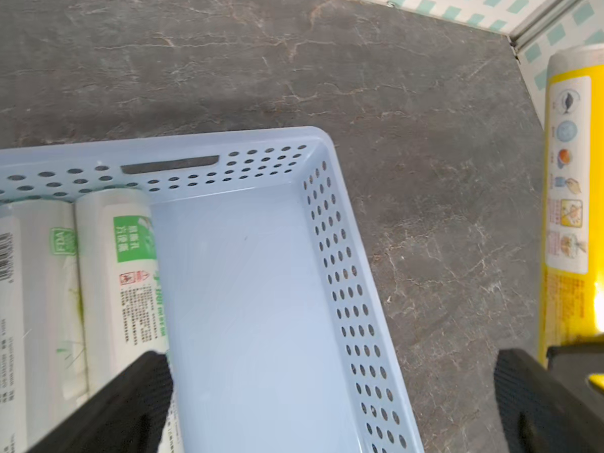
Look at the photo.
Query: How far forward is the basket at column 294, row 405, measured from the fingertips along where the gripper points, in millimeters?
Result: 112
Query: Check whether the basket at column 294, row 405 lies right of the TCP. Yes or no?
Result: no
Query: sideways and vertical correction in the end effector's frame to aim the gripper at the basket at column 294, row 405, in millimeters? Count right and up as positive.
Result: [-27, -197]
